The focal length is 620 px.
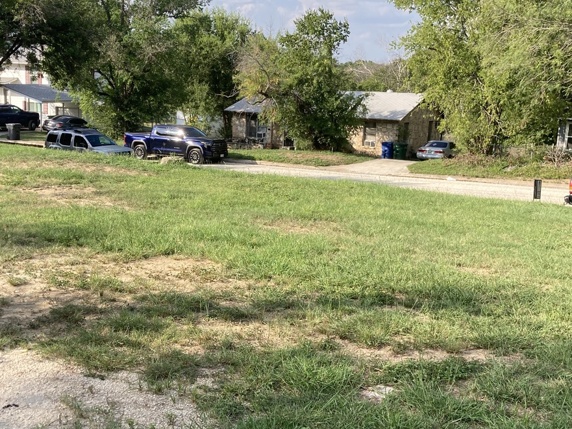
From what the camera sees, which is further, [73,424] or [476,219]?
[476,219]

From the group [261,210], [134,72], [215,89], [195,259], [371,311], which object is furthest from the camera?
[215,89]

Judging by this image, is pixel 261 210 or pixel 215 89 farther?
pixel 215 89

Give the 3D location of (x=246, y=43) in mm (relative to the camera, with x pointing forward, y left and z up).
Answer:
(47071, 2993, 12663)

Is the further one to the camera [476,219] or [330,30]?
[330,30]

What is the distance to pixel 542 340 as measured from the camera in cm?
542

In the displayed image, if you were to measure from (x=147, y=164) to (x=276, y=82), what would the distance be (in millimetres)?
21432

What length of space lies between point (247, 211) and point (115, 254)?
4.52 m

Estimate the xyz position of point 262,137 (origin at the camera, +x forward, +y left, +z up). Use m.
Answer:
(46.94, 1.79, 5.67)

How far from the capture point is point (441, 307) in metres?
6.32

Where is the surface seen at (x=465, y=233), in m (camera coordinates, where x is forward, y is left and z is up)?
(11.22, -3.16, -0.35)

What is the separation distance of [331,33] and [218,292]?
3541 centimetres

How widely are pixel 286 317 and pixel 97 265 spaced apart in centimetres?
288

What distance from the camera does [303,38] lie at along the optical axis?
39.7 metres

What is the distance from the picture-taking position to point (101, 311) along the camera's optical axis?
5.85 metres

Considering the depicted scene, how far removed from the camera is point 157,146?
30.8 meters

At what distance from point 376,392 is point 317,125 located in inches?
1463

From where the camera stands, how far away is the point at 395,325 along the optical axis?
5647 mm

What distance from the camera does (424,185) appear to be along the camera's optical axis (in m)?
26.2

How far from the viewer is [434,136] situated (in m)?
52.2

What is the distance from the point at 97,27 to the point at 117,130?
8038mm

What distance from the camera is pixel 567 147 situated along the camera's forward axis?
36501 millimetres

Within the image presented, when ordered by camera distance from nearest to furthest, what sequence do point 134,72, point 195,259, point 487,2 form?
point 195,259 < point 487,2 < point 134,72
